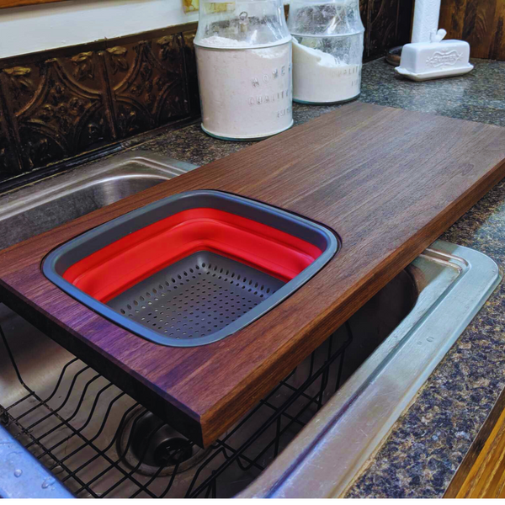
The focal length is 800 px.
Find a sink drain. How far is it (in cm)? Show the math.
Position in the image: (156, 445)
Edge pixels: (122, 430), (197, 463)
Span in pixels = √((197 - 122)² + (463 - 430)²) = 82 px
Physical span ≈ 10.5 cm
Distance = focal length × physical span / span in pixels = 800 × 10.5 / 82 = 102.4 cm
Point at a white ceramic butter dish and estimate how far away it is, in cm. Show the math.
Position in the image: (434, 59)
Edge pixels: (395, 68), (469, 54)
Span in pixels = √((469 - 395)² + (68 - 54)²) = 75 px
Physical span ≈ 15.2 cm
Distance = focal length × physical span / span in pixels = 800 × 15.2 / 75 = 162.1 cm
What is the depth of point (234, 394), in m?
0.732
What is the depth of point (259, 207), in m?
0.970
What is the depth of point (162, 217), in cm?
98.7
